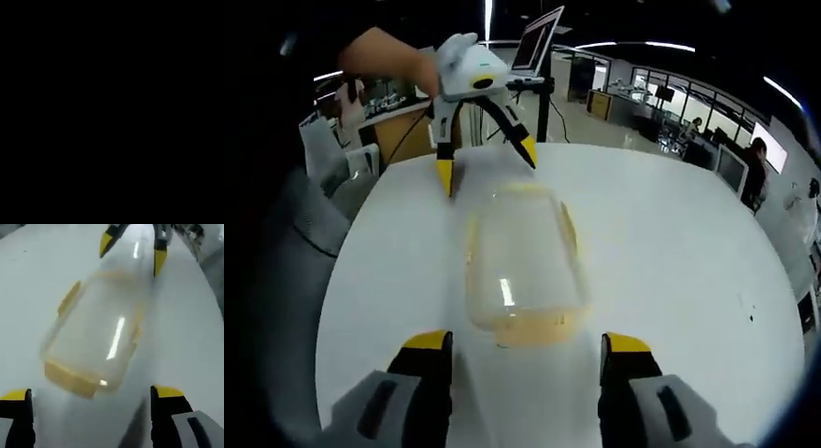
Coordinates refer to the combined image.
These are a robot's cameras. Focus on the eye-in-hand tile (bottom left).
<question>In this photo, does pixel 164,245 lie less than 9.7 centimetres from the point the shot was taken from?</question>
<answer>no</answer>
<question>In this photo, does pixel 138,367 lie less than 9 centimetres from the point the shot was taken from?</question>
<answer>no</answer>
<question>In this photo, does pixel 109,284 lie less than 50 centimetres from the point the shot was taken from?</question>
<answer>yes</answer>
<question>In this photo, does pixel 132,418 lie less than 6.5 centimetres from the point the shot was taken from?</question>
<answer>no</answer>
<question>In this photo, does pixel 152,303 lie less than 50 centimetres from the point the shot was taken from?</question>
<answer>yes</answer>
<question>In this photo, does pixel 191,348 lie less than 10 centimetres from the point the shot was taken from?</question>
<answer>no</answer>
